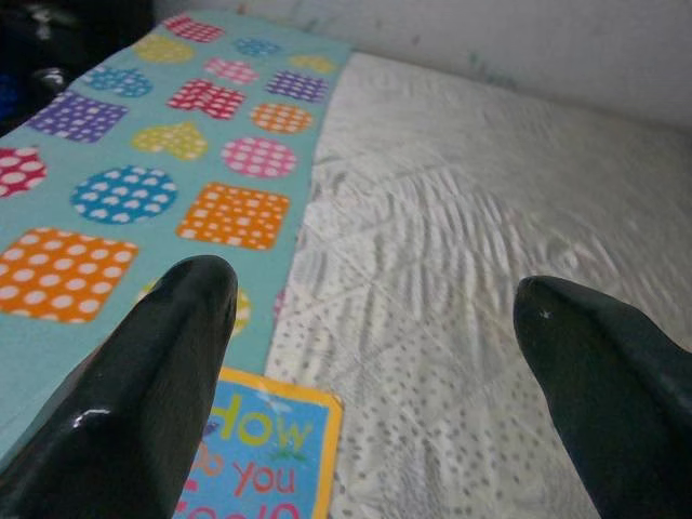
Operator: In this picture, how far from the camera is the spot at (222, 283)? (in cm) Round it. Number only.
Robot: 9
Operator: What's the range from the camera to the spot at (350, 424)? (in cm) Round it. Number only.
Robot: 43
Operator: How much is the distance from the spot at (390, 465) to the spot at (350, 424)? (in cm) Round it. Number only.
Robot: 5
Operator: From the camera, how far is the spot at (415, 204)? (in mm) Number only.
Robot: 734
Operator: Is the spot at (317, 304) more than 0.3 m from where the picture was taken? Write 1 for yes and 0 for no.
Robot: 1
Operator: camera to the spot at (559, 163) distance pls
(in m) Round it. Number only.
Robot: 0.98
